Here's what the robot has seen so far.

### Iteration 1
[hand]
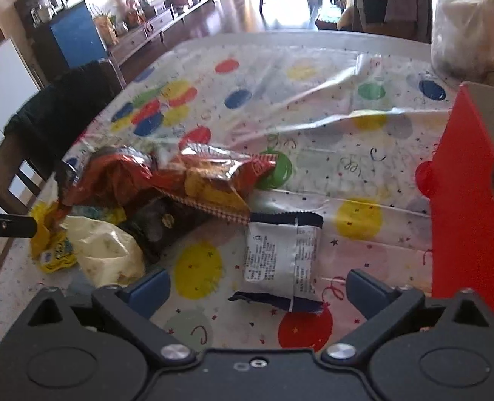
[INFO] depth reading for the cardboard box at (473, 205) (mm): 129
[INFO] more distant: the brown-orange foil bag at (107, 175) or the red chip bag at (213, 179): brown-orange foil bag
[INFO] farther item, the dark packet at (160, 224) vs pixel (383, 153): pixel (383, 153)

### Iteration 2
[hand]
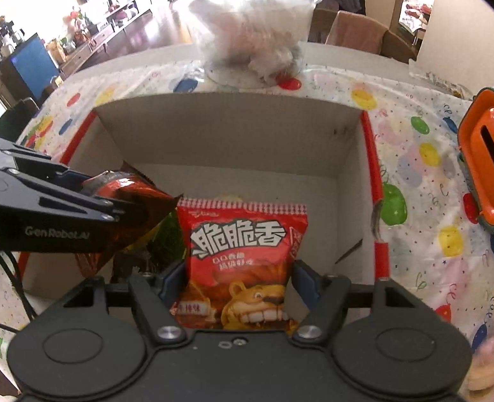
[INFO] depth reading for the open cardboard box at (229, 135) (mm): 233
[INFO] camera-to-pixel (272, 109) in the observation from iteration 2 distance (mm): 197
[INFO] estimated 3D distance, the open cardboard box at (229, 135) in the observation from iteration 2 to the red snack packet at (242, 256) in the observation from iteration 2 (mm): 145
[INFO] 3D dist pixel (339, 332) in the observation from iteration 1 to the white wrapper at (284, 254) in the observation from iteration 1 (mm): 69
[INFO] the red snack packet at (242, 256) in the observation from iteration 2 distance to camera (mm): 126
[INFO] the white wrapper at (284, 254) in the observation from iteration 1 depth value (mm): 199
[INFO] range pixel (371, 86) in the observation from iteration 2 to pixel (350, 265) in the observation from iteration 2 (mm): 348
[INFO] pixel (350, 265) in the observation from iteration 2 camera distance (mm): 169
